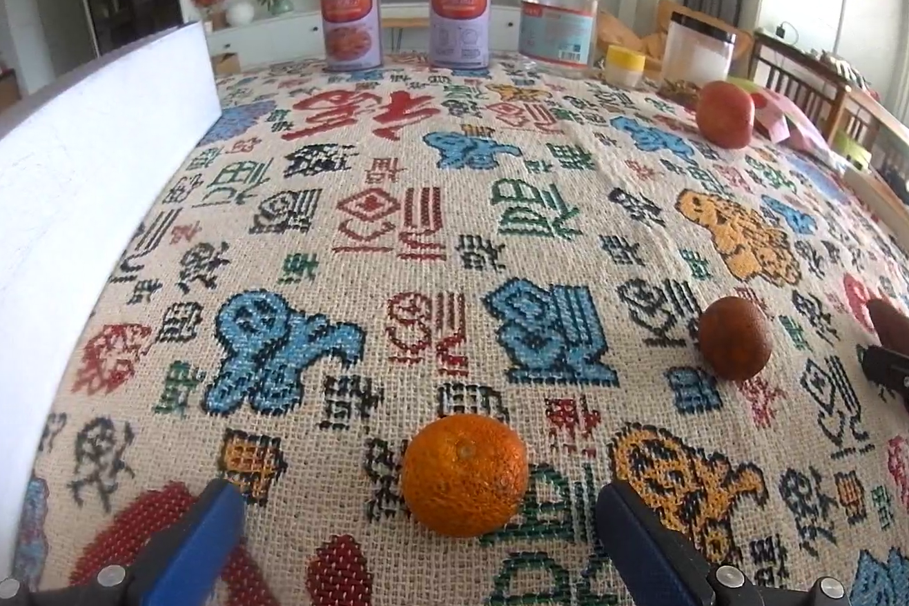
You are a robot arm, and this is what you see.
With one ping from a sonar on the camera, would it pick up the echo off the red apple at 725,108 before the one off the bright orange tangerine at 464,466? No
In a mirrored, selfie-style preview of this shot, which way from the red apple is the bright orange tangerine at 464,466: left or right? Right
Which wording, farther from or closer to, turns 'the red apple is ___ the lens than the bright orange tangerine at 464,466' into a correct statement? Farther from
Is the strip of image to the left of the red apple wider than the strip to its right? Yes
